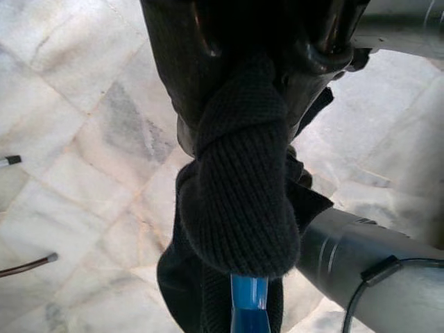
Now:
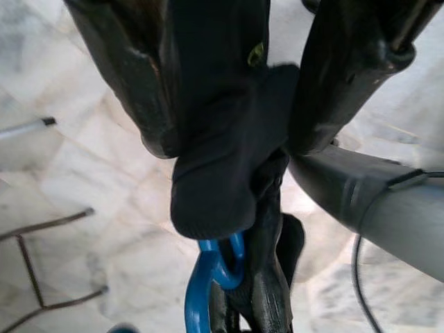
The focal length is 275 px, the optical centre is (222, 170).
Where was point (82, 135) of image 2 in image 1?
[50, 175]
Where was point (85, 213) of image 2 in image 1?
[48, 259]
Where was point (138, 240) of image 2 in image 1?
[106, 288]
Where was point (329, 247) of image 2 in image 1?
[310, 293]
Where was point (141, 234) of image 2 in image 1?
[109, 281]
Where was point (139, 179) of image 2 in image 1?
[110, 221]
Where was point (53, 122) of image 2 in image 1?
[19, 160]
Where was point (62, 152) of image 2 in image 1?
[26, 192]
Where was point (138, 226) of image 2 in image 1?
[106, 272]
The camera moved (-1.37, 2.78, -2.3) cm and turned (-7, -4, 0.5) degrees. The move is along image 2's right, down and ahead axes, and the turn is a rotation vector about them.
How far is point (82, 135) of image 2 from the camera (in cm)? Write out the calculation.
In image 1: (50, 175)
Lens distortion: small
Corrected for the turn = (50, 175) rotated by (7, 4, -0.5) degrees = (75, 143)
Shift in y = 143 − 135 = 8 px, too small to triangulate
Depth ≈ 86.6 cm
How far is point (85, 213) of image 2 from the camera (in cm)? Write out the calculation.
In image 1: (48, 259)
Lens distortion: small
Corrected for the turn = (48, 259) rotated by (7, 4, -0.5) degrees = (79, 222)
Shift in y = 222 − 213 = 9 px, too small to triangulate
Depth ≈ 94.9 cm
